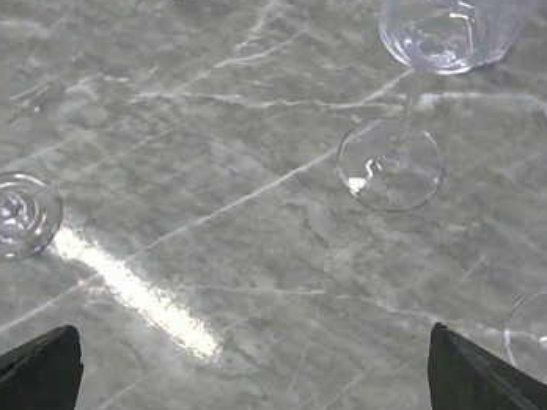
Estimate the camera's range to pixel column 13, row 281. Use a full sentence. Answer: Pixel column 13, row 281 sits 0.394 m from the camera.
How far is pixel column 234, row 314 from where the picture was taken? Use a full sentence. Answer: The distance from the camera to pixel column 234, row 314 is 0.385 m.
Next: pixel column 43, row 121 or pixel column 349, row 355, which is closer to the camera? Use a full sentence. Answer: Looking at pixel column 43, row 121 and pixel column 349, row 355, what sits nearer the lens is pixel column 349, row 355.
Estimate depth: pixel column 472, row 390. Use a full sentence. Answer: The photo places pixel column 472, row 390 at a depth of 0.112 m.
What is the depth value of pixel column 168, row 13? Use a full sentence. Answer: The distance between the lens and pixel column 168, row 13 is 0.497 m.
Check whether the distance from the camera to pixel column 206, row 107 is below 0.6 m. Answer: Yes
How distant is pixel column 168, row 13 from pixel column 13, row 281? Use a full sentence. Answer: A string stretched from pixel column 13, row 281 to pixel column 168, row 13 would measure 0.239 m.
